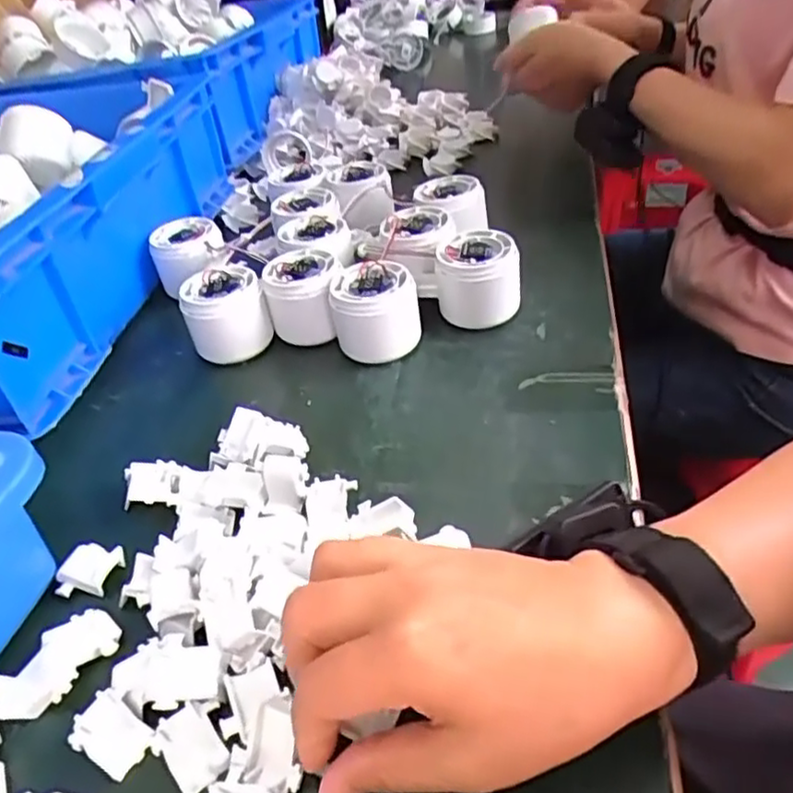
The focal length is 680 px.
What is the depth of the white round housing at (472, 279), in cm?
48.7
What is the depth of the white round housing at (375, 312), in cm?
46.9
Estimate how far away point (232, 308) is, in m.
0.463
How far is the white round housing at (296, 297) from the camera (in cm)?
49.3
